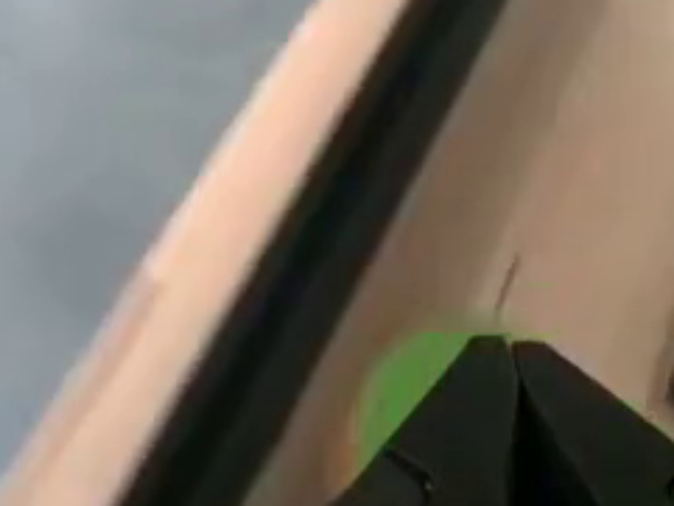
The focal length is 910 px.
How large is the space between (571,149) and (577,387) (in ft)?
0.461

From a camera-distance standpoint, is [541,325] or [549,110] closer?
[541,325]

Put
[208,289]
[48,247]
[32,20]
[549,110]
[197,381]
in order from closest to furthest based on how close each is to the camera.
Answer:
[197,381] → [208,289] → [549,110] → [48,247] → [32,20]

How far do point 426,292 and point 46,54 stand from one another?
1.084 meters

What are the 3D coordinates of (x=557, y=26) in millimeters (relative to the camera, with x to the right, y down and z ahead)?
(59, -60, 233)

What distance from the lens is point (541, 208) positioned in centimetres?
21.3

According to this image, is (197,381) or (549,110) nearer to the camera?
(197,381)

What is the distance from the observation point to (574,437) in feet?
0.253

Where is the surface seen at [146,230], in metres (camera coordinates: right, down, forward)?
(-0.221, -0.027, 1.100)

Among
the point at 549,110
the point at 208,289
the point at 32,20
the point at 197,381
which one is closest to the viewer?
the point at 197,381

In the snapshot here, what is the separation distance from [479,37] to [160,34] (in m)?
1.034

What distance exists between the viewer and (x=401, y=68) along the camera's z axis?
0.207 meters

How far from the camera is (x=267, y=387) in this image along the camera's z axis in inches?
7.04

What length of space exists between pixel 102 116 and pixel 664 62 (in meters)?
1.002

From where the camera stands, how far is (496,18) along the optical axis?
0.766ft

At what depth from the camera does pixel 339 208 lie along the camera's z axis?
192 millimetres

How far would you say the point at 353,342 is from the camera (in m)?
0.199

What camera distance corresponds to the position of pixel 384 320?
201 mm

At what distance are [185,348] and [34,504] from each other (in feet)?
0.136

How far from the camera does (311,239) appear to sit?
0.621 ft

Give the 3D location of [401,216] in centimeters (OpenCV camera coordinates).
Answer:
(1.5, -0.8, 21.0)

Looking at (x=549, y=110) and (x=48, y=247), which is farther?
(x=48, y=247)

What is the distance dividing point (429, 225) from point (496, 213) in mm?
16
